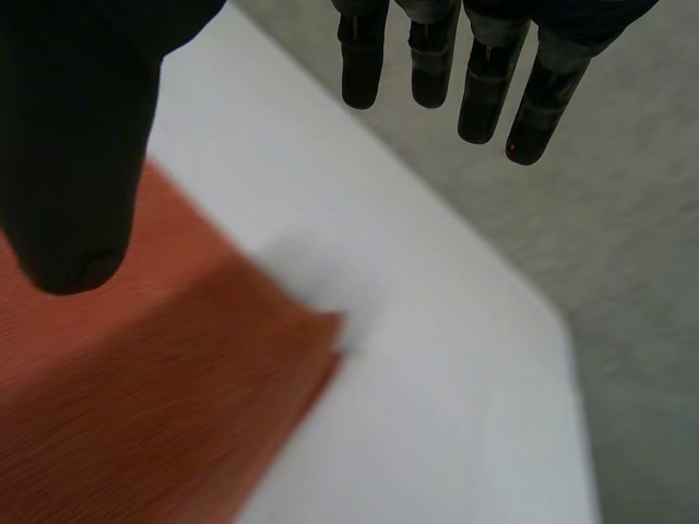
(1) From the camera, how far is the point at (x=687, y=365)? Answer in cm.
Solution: 58.7 centimeters
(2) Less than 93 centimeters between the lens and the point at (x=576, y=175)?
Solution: yes
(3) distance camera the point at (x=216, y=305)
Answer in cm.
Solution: 24.4 centimeters
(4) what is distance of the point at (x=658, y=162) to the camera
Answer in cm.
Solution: 51.4 centimeters
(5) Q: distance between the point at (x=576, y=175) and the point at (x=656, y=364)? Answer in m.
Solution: 0.298 meters
